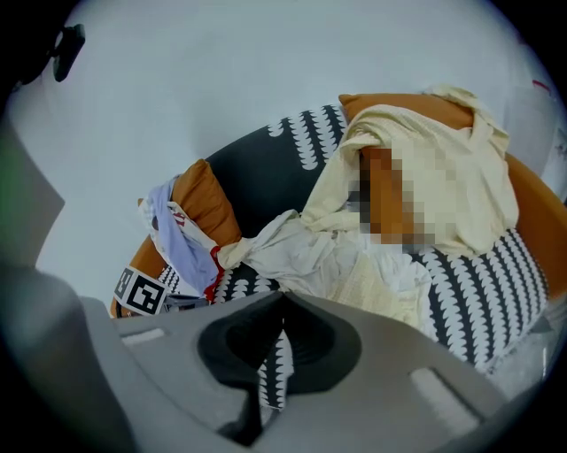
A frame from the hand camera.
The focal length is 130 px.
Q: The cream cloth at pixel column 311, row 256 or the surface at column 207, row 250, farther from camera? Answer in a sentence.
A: In terms of distance to the camera, between the cream cloth at pixel column 311, row 256 and the surface at column 207, row 250 the larger belongs to the surface at column 207, row 250.
